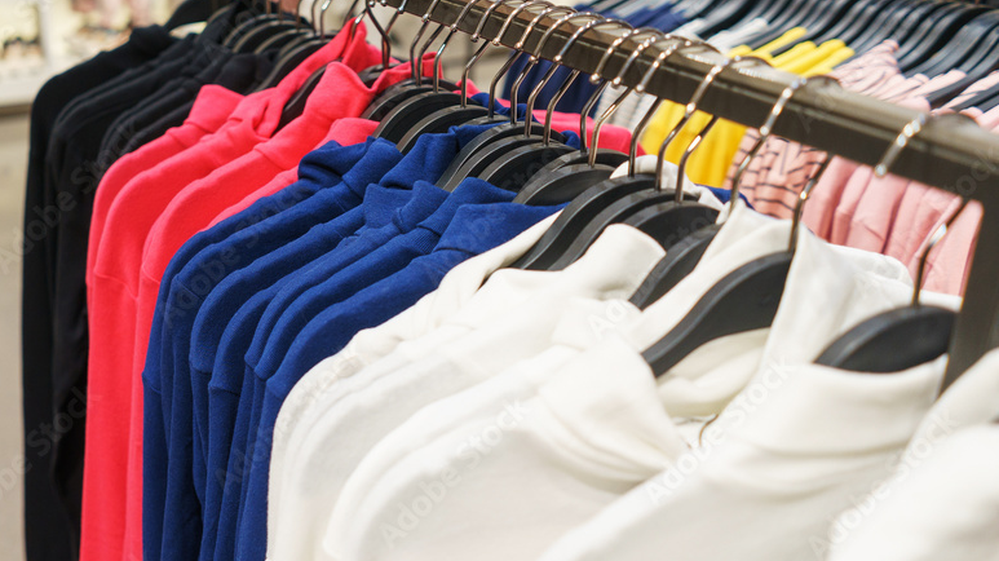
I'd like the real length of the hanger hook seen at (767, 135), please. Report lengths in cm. Around 9.4 cm long.
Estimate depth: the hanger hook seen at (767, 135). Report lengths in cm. 82.3 cm, roughly.
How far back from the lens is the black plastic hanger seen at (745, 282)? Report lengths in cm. Looks like 79.3 cm.
